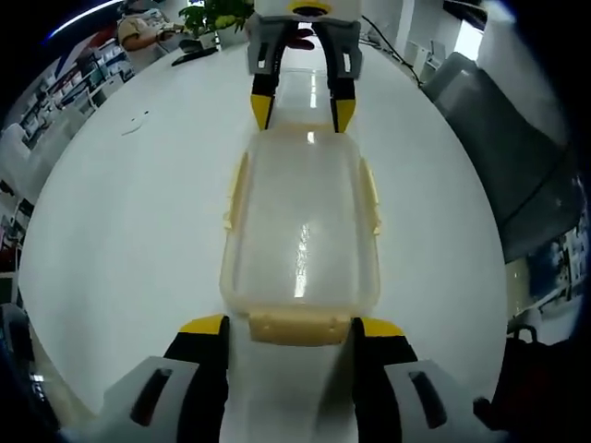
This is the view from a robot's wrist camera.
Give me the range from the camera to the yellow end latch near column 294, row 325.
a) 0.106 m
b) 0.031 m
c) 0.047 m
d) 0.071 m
a
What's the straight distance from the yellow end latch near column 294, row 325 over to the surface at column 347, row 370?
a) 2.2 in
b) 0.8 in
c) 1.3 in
a
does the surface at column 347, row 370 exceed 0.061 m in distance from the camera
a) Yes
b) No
a
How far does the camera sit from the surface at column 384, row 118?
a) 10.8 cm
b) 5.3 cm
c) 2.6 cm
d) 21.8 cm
d
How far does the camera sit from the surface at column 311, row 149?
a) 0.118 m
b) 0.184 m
b
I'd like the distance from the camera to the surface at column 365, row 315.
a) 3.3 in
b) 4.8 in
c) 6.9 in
b
